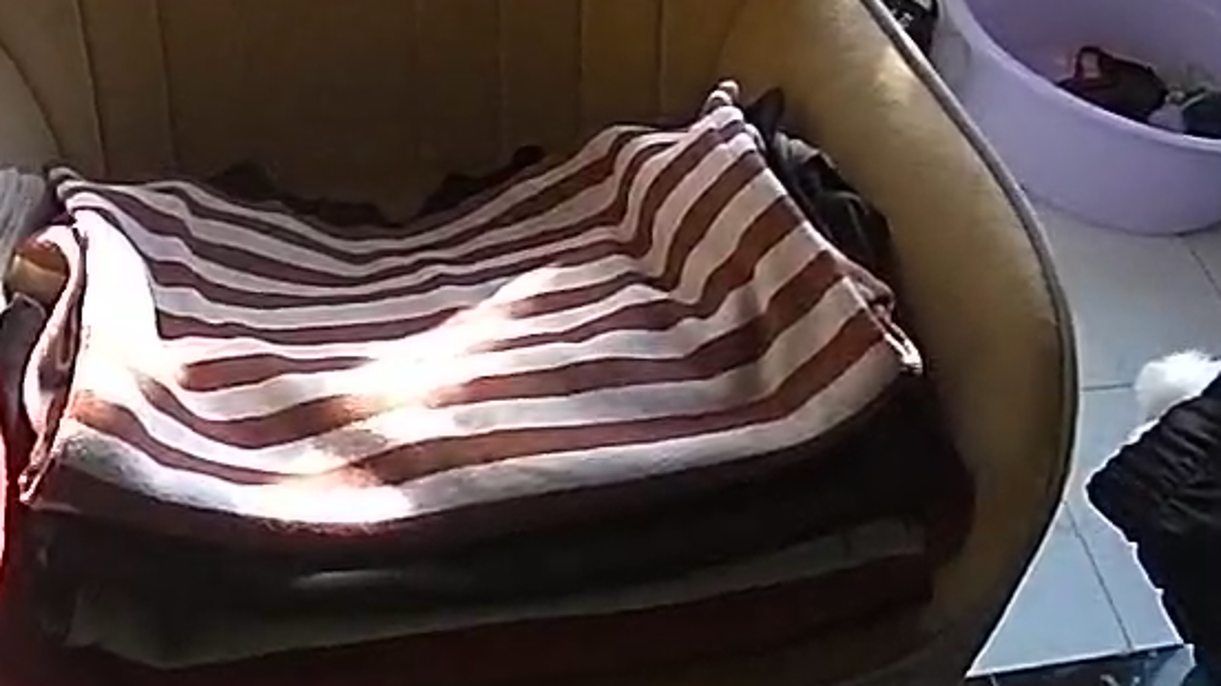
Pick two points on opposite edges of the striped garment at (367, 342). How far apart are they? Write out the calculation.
Actual span ≈ 35.8 cm
Edges: (27, 388), (875, 275)
Span in pixels = sqrt((875 - 27)^2 + (388 - 275)^2) = 855 px
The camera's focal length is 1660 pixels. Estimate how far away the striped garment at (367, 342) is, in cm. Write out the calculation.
Depth = focal length * actual span / span in pixels = 1660 * 35.8 / 855 = 69.5 cm
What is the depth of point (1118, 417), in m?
1.498
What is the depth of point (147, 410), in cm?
64.8
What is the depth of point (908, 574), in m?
0.726
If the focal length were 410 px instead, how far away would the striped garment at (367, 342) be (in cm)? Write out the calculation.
Depth = focal length * actual span / span in pixels = 410 * 35.8 / 855 = 17.2 cm
